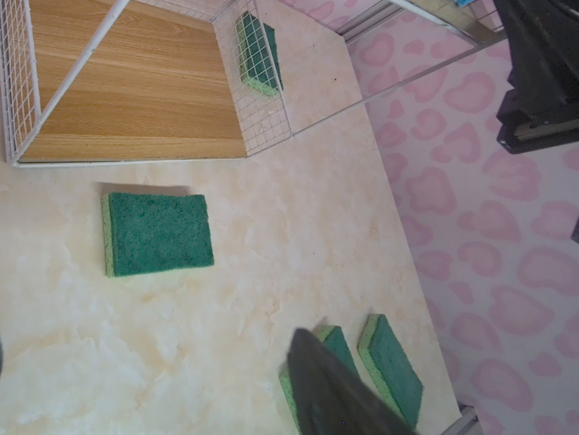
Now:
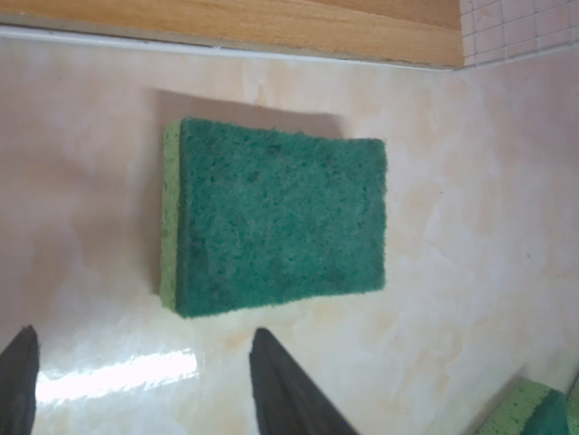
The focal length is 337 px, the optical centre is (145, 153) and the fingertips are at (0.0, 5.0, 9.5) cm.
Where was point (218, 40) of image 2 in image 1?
[122, 158]
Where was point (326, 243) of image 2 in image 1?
[181, 243]
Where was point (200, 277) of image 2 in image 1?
[123, 257]
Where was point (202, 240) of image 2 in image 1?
[122, 242]
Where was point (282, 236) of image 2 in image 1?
[158, 240]
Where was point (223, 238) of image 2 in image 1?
[131, 241]
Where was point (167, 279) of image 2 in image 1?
[109, 265]
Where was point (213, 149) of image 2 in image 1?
[123, 204]
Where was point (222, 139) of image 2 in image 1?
[126, 199]
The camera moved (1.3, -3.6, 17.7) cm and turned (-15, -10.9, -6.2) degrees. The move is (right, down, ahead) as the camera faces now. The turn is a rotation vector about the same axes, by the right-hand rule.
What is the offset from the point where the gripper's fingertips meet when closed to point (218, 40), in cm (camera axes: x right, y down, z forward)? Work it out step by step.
In image 1: (122, 158)
Lens distortion: small, but non-square pixels can throw off triangulation
Depth by eye ≈ 14.6 cm
Right of the camera ≈ 3.2 cm
Down from the camera ≈ -4.6 cm
From the fingertips = (right, down, depth) - fingertips = (3.2, -4.6, 14.6) - (0.0, 5.0, 9.5) = (3.2, -9.6, 5.1) cm
Between the fingers? no
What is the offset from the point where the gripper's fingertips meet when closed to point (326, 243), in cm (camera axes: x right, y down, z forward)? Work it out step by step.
In image 1: (181, 243)
Lens distortion: small
With the camera's turn undone = (181, 243) rotated by (15, 10.9, 6.2) degrees = (240, 161)
Parallax in x = 240 - 326 = -86 px
Pixels from centre = 240 - 145 = 95 px
Depth = (focal length × move right - pixels from centre × move ahead) / parallax = (337 × 1.3 - 95 × 17.7) / (-86) = (438.1 - 1681.5) / (-86) = -1243.4 / (-86) = 14.5 cm
Right of the camera ≈ 7.9 cm
Down from the camera ≈ 3.6 cm
From the fingertips = (right, down, depth) - fingertips = (7.9, 3.6, 14.5) - (0.0, 5.0, 9.5) = (7.9, -1.4, 5.0) cm
Between the fingers? no
